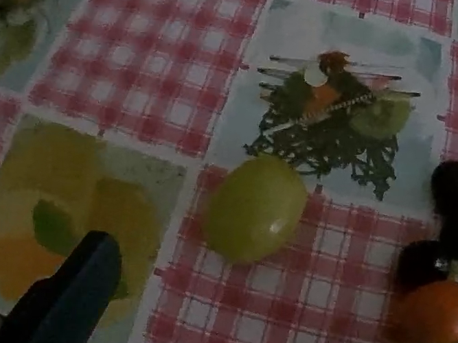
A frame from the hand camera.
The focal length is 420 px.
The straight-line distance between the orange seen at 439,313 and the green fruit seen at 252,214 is 9 cm.
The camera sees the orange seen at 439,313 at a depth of 16 cm.
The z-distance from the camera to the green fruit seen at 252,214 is 17 cm.
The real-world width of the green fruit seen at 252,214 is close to 5 cm.
